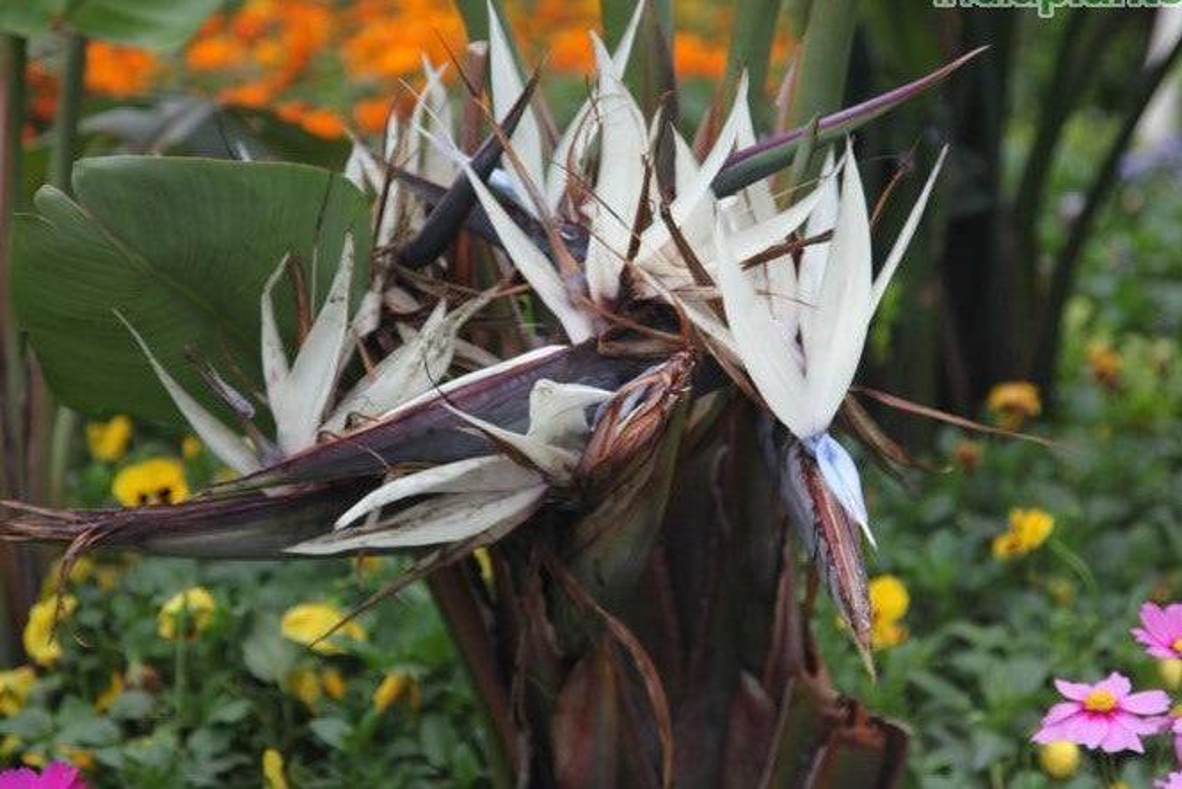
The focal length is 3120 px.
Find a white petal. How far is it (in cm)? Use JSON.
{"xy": [841, 304], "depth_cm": 183.3}
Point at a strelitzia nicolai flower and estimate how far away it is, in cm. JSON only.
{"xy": [813, 324], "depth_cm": 184.1}
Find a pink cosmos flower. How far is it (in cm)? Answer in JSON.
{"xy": [1104, 715], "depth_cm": 188.9}
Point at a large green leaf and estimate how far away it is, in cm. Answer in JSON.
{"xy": [169, 270], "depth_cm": 193.4}
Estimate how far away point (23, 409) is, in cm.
248.2
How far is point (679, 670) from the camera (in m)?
2.12
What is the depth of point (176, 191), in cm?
190.2
